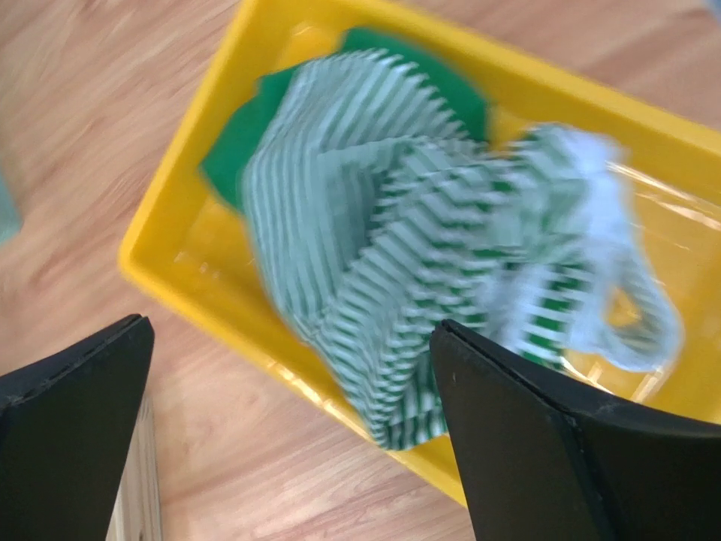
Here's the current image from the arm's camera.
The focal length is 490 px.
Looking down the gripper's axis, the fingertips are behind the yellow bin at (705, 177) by 13.6 cm.
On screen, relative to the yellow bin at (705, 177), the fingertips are lower.
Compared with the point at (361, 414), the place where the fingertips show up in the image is higher.
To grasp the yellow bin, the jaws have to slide right.
